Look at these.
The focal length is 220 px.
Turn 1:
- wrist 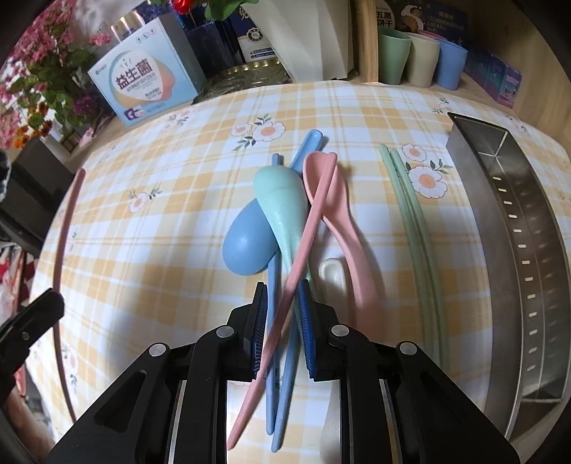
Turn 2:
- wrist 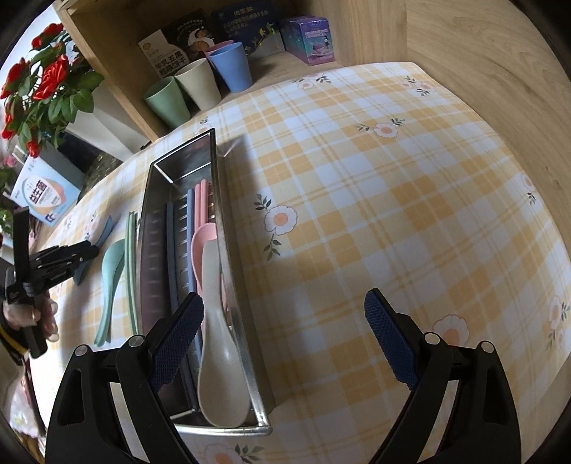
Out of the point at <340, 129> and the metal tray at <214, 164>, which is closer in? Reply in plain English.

The metal tray at <214, 164>, by the look of it.

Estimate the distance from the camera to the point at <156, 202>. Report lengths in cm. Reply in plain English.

22 cm.

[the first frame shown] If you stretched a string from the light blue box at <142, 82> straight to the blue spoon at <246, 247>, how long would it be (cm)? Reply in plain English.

Around 52 cm.

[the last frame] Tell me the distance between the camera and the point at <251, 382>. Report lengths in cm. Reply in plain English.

Roughly 11 cm.

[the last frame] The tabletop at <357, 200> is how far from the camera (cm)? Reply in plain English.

Roughly 19 cm from the viewpoint.

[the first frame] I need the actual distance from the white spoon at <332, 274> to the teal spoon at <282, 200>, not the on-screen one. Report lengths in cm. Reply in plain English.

Somewhere around 6 cm.

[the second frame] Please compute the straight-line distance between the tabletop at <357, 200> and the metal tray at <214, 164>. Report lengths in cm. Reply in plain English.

About 13 cm apart.

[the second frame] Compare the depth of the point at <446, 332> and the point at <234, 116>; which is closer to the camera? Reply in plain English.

It looks like the point at <446, 332> is nearer.

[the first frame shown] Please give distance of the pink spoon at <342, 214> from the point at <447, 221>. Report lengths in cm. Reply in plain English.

Estimated: 9 cm.

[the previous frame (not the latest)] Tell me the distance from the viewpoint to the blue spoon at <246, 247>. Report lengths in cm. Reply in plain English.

Its depth is about 14 cm.

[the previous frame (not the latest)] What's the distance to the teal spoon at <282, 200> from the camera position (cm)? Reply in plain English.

14 cm or so.

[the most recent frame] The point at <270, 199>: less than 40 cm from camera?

yep

